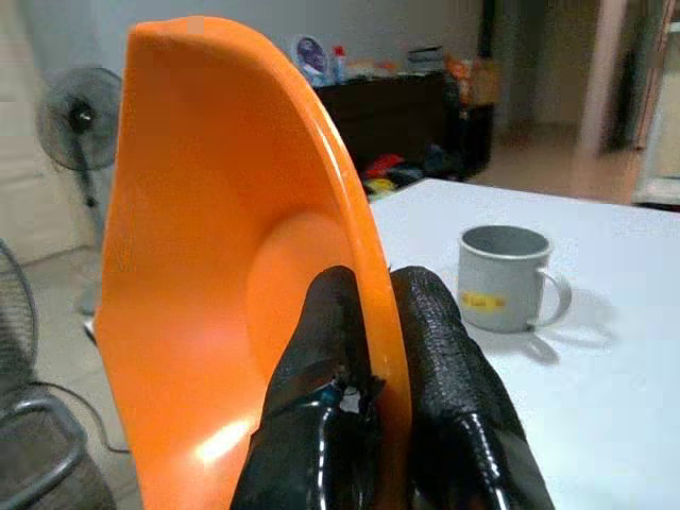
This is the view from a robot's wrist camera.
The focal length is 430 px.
Need depth of the spot at [128, 117] from the camera. No need to be exact.
Somewhere near 140 mm.

Judging from the image, how far is the spot at [338, 166] from the grey metal mug at [506, 278]? No need to be exact.
Looks like 365 mm.

Of the spot at [238, 404] and the spot at [624, 344], which lies nearer to the camera?
The spot at [238, 404] is nearer.

Which of the orange bowl at [201, 266] or the spot at [550, 325] is the shorter distance from the camera?
The closer one is the orange bowl at [201, 266].

Find how much deeper the grey metal mug at [506, 278] is than the spot at [169, 333] in this image. No need to be exact.
The grey metal mug at [506, 278] is farther by 212 mm.

Is the spot at [184, 37] farther from the camera than the spot at [338, 166], or is it the other way around?
My answer is the spot at [184, 37].

